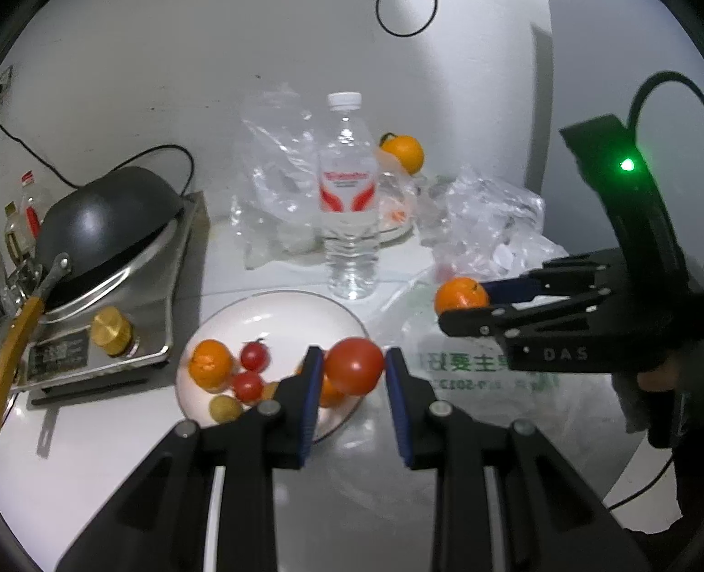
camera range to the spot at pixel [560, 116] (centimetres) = 41.2
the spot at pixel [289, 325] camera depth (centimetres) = 27.9
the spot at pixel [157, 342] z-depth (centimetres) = 18.8
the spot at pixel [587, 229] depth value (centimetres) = 46.6
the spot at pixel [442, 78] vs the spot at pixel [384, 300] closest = spot at pixel [384, 300]
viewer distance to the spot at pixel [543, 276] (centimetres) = 16.1
